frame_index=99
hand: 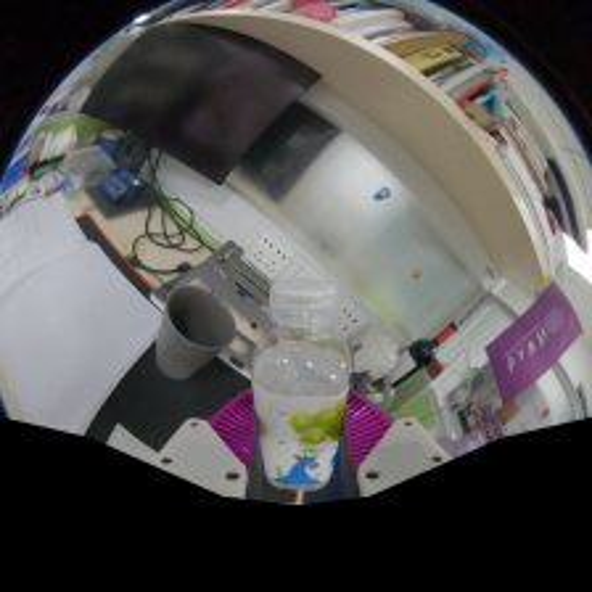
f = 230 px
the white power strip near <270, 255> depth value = 19.6 inches
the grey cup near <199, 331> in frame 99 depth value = 11.3 inches
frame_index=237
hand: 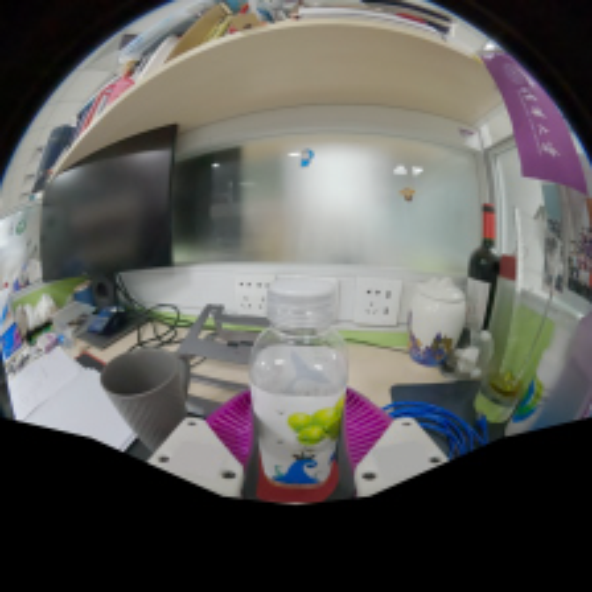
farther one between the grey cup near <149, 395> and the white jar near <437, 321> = the white jar
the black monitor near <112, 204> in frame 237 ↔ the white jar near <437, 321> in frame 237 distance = 26.3 inches
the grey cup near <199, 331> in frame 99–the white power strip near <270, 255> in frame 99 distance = 10.3 inches
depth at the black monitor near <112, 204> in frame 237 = 14.1 inches
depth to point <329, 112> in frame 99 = 14.6 inches
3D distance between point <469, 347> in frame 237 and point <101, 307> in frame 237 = 31.6 inches
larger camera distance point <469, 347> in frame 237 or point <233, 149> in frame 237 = point <233, 149> in frame 237
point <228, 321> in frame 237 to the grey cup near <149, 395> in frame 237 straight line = 10.0 inches
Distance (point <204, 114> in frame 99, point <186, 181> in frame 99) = 7.1 inches
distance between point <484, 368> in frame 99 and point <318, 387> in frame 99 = 18.6 inches
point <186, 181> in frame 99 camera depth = 18.0 inches
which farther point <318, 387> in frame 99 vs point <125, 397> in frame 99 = point <125, 397> in frame 99
